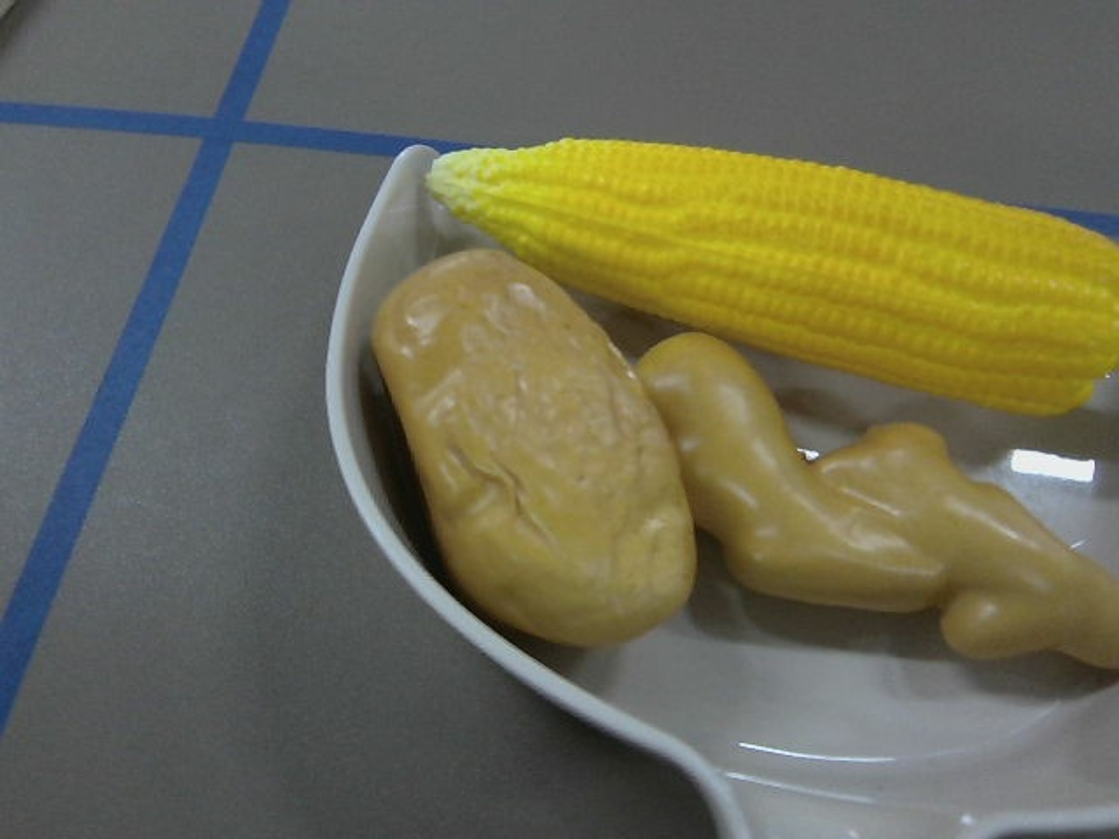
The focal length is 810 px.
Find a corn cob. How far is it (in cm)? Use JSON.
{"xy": [903, 284], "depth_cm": 18.6}
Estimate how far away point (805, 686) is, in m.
0.192
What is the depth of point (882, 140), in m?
0.285
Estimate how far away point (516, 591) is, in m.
0.151
